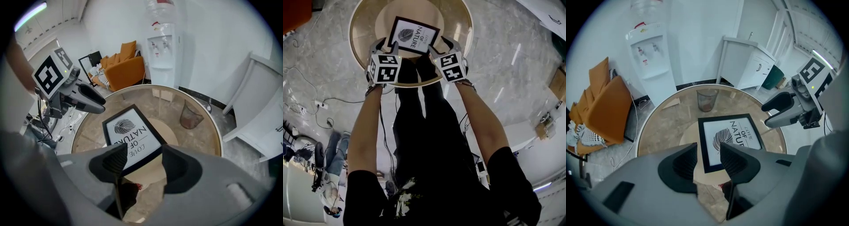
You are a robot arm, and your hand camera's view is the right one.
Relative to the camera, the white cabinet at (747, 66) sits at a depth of 626 mm.
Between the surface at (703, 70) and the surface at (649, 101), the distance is 950 mm.
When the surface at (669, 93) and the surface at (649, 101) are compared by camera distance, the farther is the surface at (649, 101).
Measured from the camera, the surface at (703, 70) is 927 mm away.
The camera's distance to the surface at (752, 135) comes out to 186 mm.
